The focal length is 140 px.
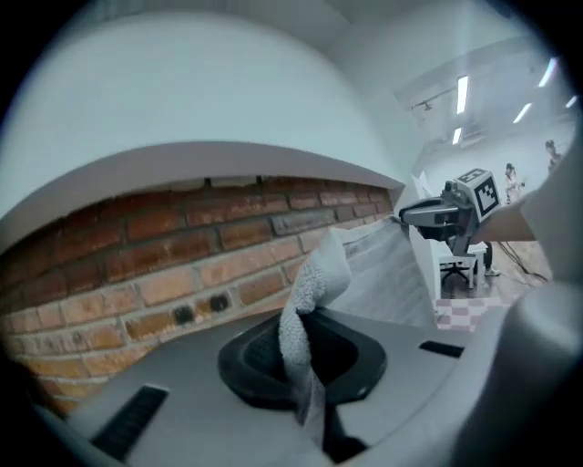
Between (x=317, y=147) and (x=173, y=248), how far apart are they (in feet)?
1.15

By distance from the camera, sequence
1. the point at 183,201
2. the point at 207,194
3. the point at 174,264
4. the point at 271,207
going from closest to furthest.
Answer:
the point at 174,264 < the point at 183,201 < the point at 207,194 < the point at 271,207

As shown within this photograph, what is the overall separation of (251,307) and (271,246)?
14.3 cm

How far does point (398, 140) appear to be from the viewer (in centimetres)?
66.3

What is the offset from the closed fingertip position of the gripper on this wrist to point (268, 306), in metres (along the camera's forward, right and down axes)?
(0.176, -0.066, 0.107)

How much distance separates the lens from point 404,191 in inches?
29.21

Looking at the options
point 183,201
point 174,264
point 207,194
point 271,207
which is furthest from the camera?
point 271,207

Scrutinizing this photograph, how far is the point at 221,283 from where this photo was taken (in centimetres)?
24.6

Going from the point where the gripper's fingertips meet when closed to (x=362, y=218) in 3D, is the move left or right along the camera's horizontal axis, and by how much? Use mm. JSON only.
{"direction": "right", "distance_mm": 290}

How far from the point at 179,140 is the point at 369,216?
69.9 centimetres

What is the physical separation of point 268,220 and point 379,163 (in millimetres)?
515

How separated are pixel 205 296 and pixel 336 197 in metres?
0.49

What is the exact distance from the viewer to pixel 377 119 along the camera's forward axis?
0.72 meters

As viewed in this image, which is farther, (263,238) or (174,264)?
(263,238)

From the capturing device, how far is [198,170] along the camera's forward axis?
0.19m

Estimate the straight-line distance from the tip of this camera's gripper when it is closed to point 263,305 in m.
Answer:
0.21

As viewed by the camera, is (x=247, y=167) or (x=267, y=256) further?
(x=267, y=256)

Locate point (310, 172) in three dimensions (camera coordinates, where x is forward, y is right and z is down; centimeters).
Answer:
(33.1, 4.1, -16.1)

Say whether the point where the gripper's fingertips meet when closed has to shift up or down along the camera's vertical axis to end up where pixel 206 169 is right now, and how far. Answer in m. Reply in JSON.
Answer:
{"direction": "up", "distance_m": 0.166}

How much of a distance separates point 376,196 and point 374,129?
42.4cm

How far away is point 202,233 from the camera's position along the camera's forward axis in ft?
0.79

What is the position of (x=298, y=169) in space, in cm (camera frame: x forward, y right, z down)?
(29.8, 1.0, -15.4)

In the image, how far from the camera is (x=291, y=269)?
33.4cm

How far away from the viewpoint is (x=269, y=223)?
1.064ft

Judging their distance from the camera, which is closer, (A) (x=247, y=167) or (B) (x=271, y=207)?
(A) (x=247, y=167)

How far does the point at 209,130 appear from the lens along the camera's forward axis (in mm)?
145

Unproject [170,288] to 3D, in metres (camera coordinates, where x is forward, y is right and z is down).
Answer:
(0.192, -0.226, 0.097)
